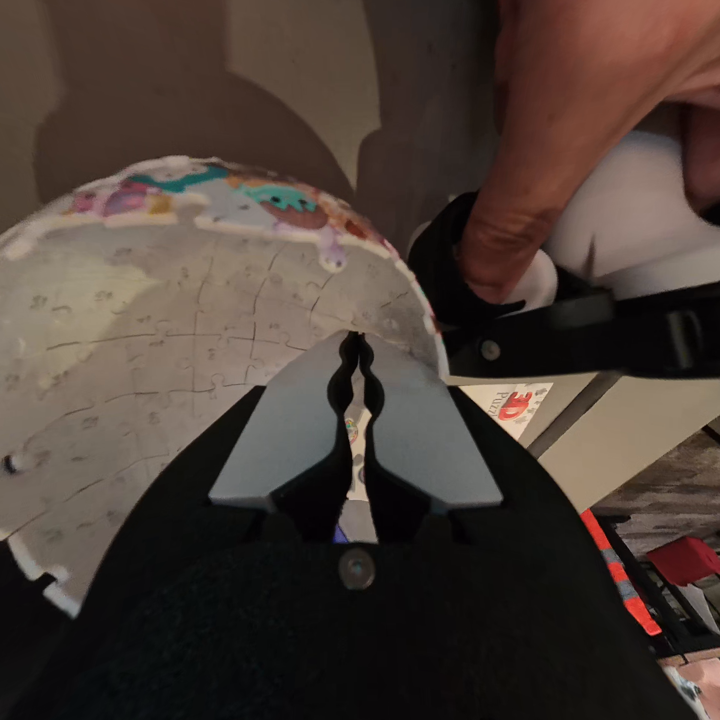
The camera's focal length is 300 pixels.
Of the two, point (358,465) and point (118,333), the one nearest the camera is point (118,333).
Of point (83,453) and point (682,688), the more remote from the camera is point (682,688).
Going straight from point (83,453) to point (708,266) covers 6.6 inches.
The Euclidean distance from point (358,465) to point (202,146) measures 9.1 inches.
Comparing how far point (710,418) and point (202,146) are from the camera, the nearer is point (202,146).
The estimated distance from point (710,418) to point (118,333) is 18.6 inches.
The distance between the lens and point (708,266) is 2.1 inches.
